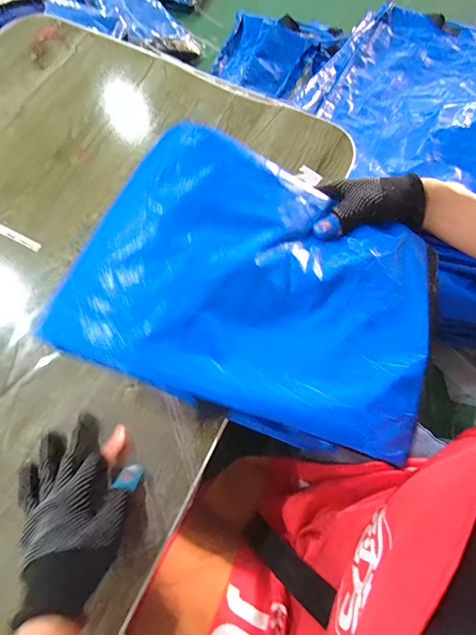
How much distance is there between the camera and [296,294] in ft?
1.13

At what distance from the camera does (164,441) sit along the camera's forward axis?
423 mm

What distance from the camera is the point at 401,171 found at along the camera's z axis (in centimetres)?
81.5

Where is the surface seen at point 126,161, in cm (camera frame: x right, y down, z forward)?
(-15.3, -21.6, 54.2)

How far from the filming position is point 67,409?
0.43m

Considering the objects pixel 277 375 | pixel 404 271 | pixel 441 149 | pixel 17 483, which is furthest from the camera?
pixel 441 149

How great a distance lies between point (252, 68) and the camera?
1019mm

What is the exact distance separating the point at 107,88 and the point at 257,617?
694 mm

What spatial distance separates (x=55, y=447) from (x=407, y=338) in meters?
0.35

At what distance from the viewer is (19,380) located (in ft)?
1.46

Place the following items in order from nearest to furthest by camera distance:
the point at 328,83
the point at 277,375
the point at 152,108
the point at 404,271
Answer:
the point at 277,375 < the point at 404,271 < the point at 152,108 < the point at 328,83

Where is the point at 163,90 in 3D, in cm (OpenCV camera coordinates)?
(-11.0, -33.8, 57.7)

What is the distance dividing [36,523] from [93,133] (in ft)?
1.57

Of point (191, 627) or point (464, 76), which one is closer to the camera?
point (191, 627)

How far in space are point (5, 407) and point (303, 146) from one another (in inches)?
19.14

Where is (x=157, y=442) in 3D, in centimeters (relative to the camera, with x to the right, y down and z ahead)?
(-8.2, 12.7, 42.3)

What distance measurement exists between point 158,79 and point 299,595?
67.9 centimetres

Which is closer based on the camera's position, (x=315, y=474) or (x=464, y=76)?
(x=315, y=474)

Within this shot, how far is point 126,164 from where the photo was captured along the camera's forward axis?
1.773 feet

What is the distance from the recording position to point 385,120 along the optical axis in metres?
0.91

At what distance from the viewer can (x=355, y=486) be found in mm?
454

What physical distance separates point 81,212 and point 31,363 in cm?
19.9
